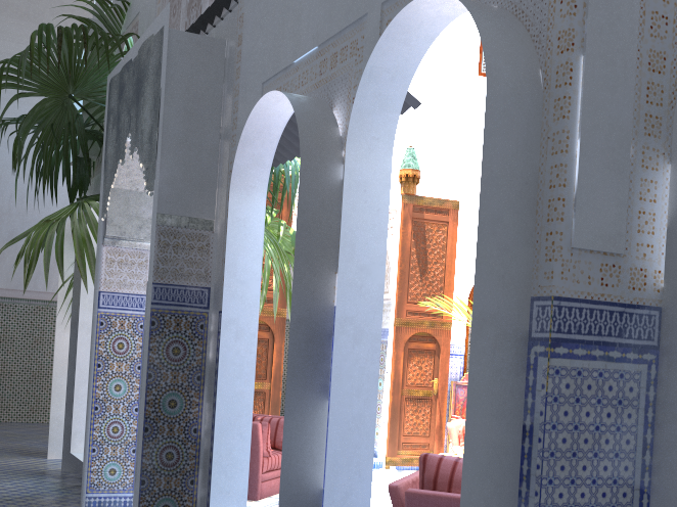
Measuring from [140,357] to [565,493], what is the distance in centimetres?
337

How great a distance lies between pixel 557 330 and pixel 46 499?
13.2 ft

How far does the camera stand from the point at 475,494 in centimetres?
186

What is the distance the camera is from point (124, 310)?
484cm

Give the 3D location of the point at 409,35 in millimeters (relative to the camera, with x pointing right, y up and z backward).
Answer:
(183, 562, -2413)

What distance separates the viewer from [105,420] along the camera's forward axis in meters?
4.74

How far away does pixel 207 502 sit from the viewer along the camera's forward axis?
3719 mm

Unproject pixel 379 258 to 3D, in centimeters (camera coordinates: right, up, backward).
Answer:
(12, -2, -254)

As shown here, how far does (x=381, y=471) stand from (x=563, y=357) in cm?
636

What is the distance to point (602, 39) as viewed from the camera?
1.99m

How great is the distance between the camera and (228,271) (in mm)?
3349

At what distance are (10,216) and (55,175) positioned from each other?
393cm

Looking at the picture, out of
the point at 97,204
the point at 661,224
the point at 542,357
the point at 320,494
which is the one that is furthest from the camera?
the point at 97,204

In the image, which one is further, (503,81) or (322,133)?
(322,133)

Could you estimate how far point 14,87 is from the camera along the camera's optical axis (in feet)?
17.9

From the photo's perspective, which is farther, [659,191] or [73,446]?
[73,446]

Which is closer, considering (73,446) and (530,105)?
(530,105)

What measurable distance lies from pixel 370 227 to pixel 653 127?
0.80 meters

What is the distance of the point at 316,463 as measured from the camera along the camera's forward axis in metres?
2.75

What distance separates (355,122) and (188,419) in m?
1.85

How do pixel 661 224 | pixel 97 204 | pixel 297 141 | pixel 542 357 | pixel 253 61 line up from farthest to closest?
pixel 97 204 > pixel 297 141 > pixel 253 61 > pixel 661 224 > pixel 542 357

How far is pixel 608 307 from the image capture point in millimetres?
1961

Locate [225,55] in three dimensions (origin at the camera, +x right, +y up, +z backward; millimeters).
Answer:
(-502, 867, -4058)
